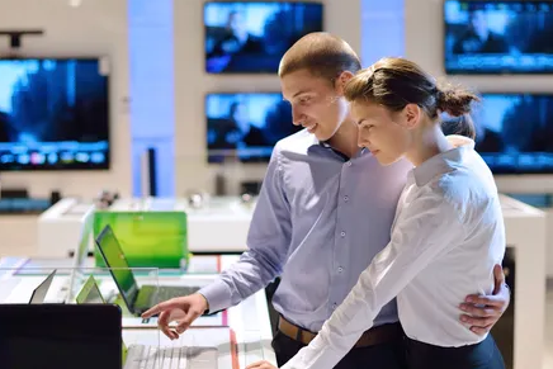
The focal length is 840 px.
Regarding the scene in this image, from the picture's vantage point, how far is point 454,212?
5.59 ft

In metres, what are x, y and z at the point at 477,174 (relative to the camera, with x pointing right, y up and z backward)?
(0.43, 0.02, -1.80)

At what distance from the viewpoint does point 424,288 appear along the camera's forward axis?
1.83 meters

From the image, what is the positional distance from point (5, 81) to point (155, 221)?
3460 millimetres

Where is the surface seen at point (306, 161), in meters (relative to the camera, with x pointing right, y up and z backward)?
(0.08, 0.06, -2.20)

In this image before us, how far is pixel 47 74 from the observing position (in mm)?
6142

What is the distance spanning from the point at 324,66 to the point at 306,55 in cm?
5

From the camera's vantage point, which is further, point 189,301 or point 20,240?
point 20,240

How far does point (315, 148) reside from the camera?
2199 mm

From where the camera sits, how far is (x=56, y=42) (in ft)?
20.4

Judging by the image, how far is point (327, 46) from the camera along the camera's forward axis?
6.67ft

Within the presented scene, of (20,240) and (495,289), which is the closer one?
(495,289)

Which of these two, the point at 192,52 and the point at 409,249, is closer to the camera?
the point at 409,249

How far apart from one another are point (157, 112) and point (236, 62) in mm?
707

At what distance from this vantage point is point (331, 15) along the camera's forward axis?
633 cm

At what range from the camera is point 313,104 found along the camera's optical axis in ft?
6.74

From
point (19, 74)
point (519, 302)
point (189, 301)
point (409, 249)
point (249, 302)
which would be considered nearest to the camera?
point (409, 249)

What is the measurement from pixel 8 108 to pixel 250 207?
96.5 inches

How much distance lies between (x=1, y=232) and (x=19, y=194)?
0.31m

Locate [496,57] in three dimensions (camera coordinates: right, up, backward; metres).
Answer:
(1.64, 0.95, -6.35)

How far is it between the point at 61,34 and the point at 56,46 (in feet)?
0.31

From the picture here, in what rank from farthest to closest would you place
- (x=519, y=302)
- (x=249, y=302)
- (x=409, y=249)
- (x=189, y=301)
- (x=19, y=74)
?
(x=19, y=74), (x=519, y=302), (x=249, y=302), (x=189, y=301), (x=409, y=249)

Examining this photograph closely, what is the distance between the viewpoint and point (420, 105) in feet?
5.92
